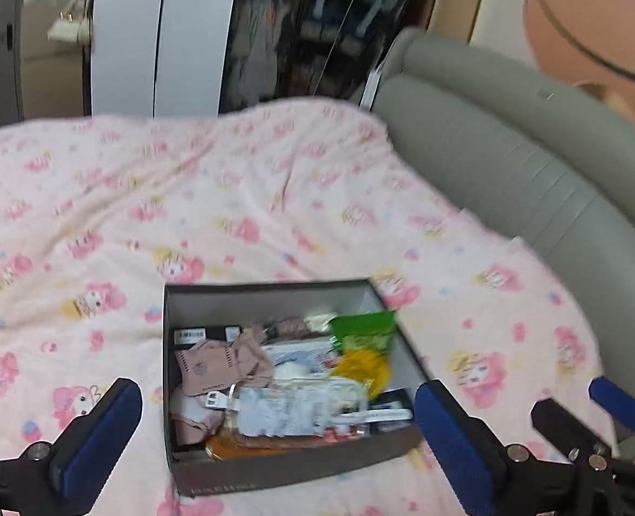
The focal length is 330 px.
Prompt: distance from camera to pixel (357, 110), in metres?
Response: approximately 1.150 metres

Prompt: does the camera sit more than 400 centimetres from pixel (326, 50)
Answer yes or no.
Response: no

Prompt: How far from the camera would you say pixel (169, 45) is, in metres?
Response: approximately 1.395 metres

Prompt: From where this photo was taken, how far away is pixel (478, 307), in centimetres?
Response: approximately 53.0 centimetres

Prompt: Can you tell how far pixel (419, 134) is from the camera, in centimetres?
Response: approximately 114.7 centimetres

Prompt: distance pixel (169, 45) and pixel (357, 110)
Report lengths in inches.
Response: approximately 44.4 inches

